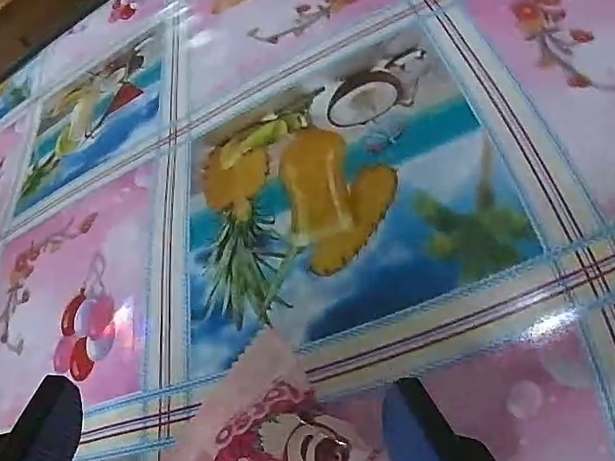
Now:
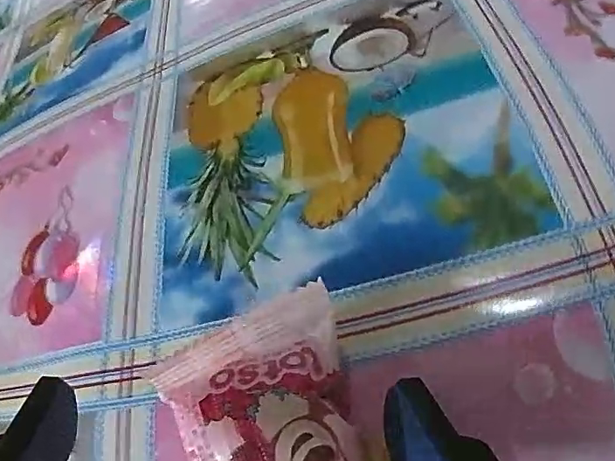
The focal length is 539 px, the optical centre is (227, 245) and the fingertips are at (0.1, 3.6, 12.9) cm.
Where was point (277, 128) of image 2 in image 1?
[283, 187]
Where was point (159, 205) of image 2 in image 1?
[183, 265]
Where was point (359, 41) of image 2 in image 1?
[352, 96]
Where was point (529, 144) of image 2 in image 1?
[509, 179]
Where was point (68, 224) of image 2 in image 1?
[102, 287]
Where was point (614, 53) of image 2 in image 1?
[586, 80]
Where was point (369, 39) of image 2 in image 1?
[362, 94]
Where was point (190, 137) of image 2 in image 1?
[207, 200]
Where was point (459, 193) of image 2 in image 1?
[448, 232]
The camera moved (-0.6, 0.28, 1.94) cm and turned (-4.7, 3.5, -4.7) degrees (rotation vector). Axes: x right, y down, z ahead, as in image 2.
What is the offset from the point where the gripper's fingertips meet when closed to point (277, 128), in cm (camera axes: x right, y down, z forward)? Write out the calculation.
In image 1: (283, 187)
Lens distortion: small
Without the rotation = (283, 187) rotated by (4.7, -3.5, 4.7) degrees = (257, 146)
Disparity in x = 257 - 277 = -20 px
Pixels from centre = 257 - 227 = 30 px
Depth = (focal length * move right - pixels from centre * move ahead) / disparity = (539 * (-0.6) - 30 * 1.94) / (-20) = (-323.4 - 58.2) / (-20) = -381.6 / (-20) = 19.1 cm
Right of the camera = (x - centre x) * depth / focal length = (277 - 227) * 19.1 / 539 = 1.8 cm
Down from the camera = (y - centre y) * depth / focal length = (128 - 245) * 19.1 / 539 = -4.1 cm
From the fingertips = (right, down, depth) - fingertips = (1.8, -4.1, 19.1) - (0.1, 3.6, 12.9) = (1.7, -7.7, 6.2) cm
Is that point where the fingertips would close? no
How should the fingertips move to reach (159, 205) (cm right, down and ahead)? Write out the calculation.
In image 1: (183, 265)
Lens distortion: small
Without the rotation = (183, 265) rotated by (4.7, -3.5, 4.7) degrees = (150, 216)
Disparity in y = 216 - 205 = 11 px
Pixels from centre = 216 - 245 = -29 px
Depth = (focal length * move down - pixels from centre * move ahead) / disparity = (539 * 0.28 - (-29) * 1.94) / 11 = (150.92 - (-56.26)) / 11 = 207.18 / 11 = 18.8 cm
Right of the camera = (x - centre x) * depth / focal length = (159 - 227) * 18.8 / 539 = -2.4 cm
Down from the camera = (y - centre y) * depth / focal length = (205 - 245) * 18.8 / 539 = -1.4 cm
From the fingertips = (right, down, depth) - fingertips = (-2.4, -1.4, 18.8) - (0.1, 3.6, 12.9) = (-2.5, -5.0, 5.9) cm
Is that point where the fingertips would close? no
